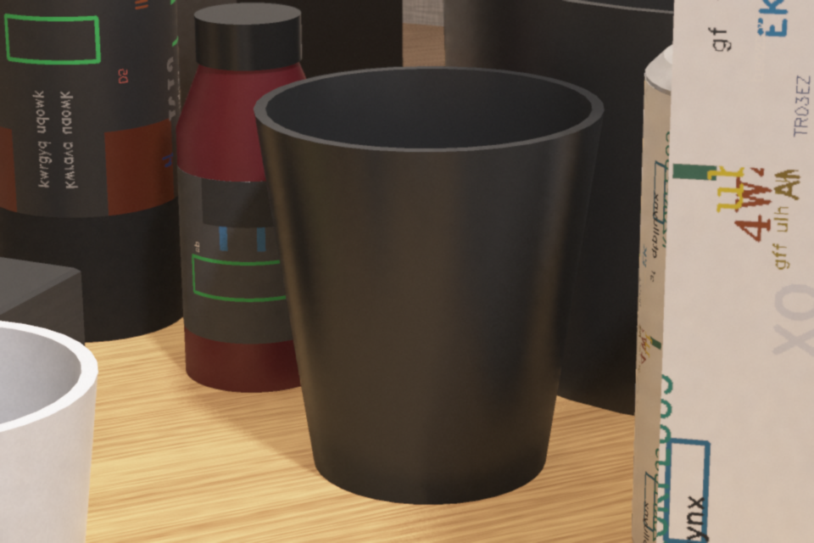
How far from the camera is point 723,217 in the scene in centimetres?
38.5

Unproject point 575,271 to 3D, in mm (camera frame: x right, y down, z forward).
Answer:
(43, 0, 552)

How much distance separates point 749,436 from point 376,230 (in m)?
0.145

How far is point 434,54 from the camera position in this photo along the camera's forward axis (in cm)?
409.4

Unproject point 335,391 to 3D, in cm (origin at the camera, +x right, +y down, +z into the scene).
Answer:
(-1.8, 3.0, 54.6)

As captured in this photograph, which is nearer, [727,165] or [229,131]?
[727,165]

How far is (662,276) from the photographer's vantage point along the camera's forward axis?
0.484 metres

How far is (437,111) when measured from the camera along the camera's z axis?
590 mm

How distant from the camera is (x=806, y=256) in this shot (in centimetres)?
38.4

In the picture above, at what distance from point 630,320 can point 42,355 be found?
0.702ft

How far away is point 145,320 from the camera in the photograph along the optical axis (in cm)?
66.9

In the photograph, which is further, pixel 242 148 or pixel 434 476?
pixel 242 148

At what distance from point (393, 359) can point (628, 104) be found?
101mm

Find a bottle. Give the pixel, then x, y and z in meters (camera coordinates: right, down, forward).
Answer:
[234, 202], at (-0.048, -0.019, 0.606)

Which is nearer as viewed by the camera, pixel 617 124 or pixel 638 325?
pixel 638 325

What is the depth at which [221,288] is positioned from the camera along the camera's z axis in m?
0.615

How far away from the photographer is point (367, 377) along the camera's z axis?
53.8 centimetres

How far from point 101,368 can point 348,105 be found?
0.395ft
